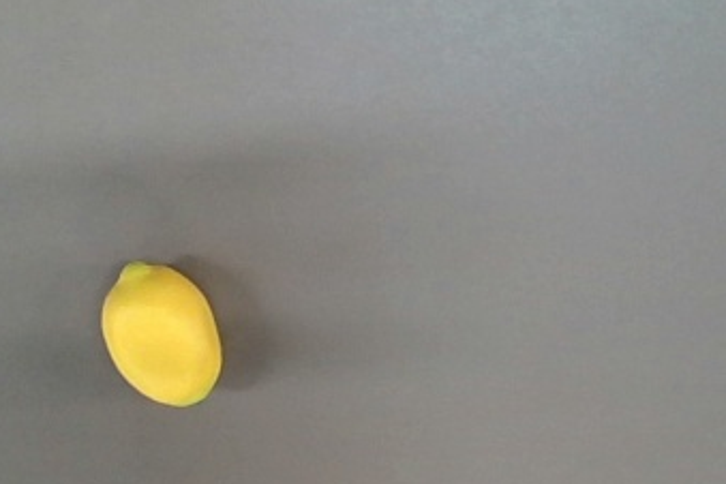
The real-world width of the yellow lemon is close to 2.4 in.
In camera coordinates, the yellow lemon has a depth of 18.8 in.
In real life, the yellow lemon is about 3.5 in long.
